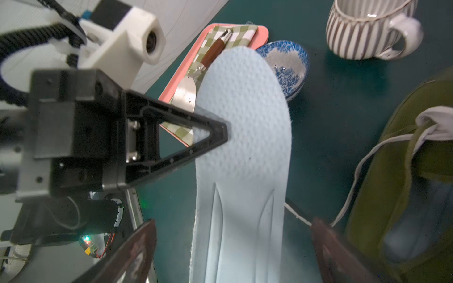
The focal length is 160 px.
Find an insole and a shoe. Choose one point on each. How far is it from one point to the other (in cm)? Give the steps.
Insole: at (245, 147), depth ≈ 12.9 cm
Shoe: at (392, 196), depth ≈ 16.1 cm
Offset across the image ≈ 16.1 cm
Depth offset = 16.1 - 12.9 = 3.2 cm
Distance = √(offset across the image² + depth offset²) = √(16.1² + 3.2²) = 16.4 cm
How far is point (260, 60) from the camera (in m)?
0.13
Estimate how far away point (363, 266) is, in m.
0.06
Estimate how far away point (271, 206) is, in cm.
12.4
